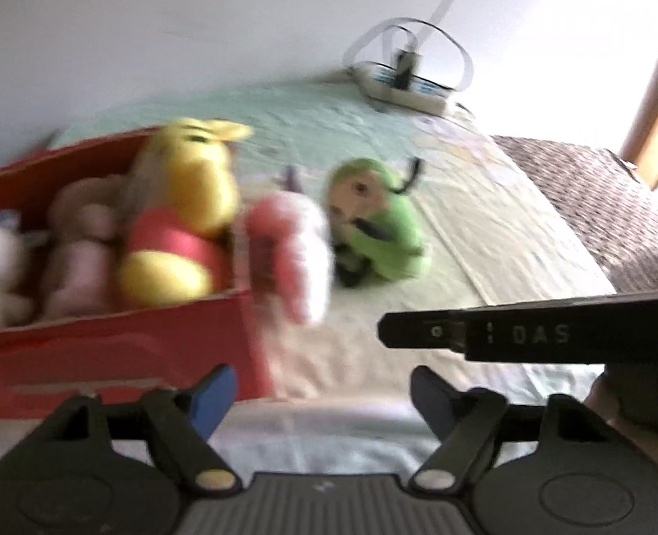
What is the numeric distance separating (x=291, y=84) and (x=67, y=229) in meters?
0.540

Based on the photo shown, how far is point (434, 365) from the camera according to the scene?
0.289 metres

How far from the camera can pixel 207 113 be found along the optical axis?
1.798 feet

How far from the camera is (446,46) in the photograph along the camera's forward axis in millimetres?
642

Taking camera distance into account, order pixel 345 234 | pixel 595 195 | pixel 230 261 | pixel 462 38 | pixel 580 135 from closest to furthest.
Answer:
pixel 230 261, pixel 345 234, pixel 462 38, pixel 595 195, pixel 580 135

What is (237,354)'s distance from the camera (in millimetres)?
201

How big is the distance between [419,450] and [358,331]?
111 millimetres

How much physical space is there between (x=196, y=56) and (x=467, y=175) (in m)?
0.488

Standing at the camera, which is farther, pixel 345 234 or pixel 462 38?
pixel 462 38

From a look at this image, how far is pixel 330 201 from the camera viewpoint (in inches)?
13.49

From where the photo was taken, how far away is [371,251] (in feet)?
1.048

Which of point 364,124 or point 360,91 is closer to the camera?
point 364,124

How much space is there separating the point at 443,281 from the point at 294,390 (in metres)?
0.178

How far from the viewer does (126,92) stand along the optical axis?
1.770 feet

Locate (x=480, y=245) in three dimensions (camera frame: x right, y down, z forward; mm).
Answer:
(167, -25, 387)

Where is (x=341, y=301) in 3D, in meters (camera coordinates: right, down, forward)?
(0.011, 0.030, 0.325)

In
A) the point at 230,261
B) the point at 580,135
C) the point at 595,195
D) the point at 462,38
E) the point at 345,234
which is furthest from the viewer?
the point at 580,135

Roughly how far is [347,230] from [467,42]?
60.4 cm

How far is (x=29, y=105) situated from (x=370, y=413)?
741 mm

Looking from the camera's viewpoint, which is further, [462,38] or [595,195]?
[595,195]

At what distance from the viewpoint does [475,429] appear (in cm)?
7.6

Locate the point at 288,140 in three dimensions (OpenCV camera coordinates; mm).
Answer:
(-56, -179, 500)

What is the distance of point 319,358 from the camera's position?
28.7cm
